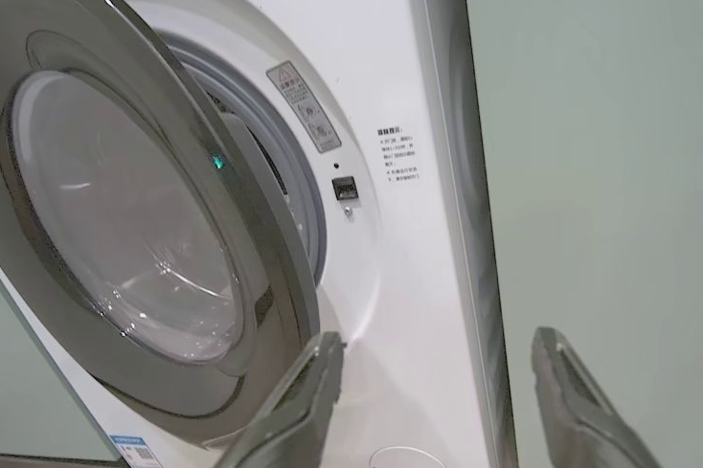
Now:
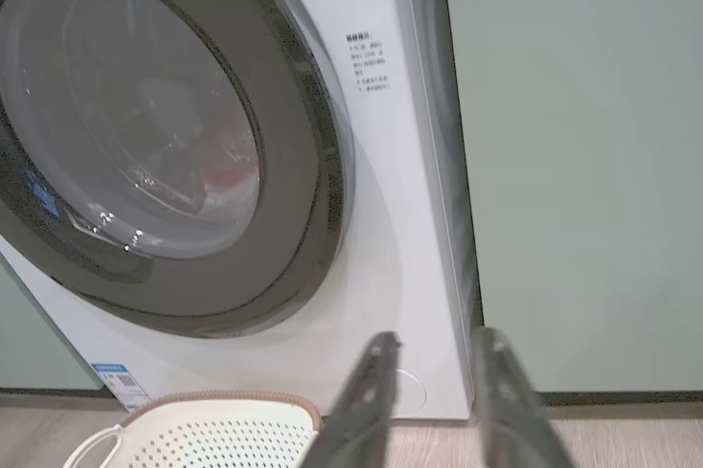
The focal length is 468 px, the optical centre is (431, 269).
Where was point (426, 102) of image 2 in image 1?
[453, 188]
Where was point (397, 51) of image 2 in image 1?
[427, 143]
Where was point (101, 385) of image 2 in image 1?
[118, 456]
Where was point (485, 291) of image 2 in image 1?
[512, 373]
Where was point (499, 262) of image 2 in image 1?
[527, 344]
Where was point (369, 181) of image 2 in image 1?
[395, 263]
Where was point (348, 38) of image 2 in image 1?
[379, 133]
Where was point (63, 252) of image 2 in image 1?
[90, 326]
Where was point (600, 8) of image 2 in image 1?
[627, 99]
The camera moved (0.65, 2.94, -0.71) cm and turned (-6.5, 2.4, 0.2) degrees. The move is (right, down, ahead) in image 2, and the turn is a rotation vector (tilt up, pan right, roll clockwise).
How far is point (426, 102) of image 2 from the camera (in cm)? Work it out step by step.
In image 1: (453, 188)
Lens distortion: small
Without the rotation = (453, 188) rotated by (6.5, -2.4, -0.2) degrees = (433, 132)
Disparity in y = 132 - 102 = 30 px
Pixels from centre = 132 - 269 = -137 px
Depth = (focal length × move down - pixels from centre × move ahead) / disparity = (468 × 2.94 - (-137) × (-0.71)) / 30 = (1375.92 - 97.27) / 30 = 1278.65 / 30 = 42.6 cm
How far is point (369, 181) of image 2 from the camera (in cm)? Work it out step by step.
In image 1: (395, 263)
Lens distortion: small
Without the rotation = (395, 263) rotated by (6.5, -2.4, -0.2) degrees = (375, 210)
Disparity in y = 210 - 181 = 29 px
Pixels from centre = 210 - 269 = -59 px
Depth = (focal length × move down - pixels from centre × move ahead) / disparity = (468 × 2.94 - (-59) × (-0.71)) / 29 = (1375.92 - 41.89) / 29 = 1334.03 / 29 = 46.0 cm
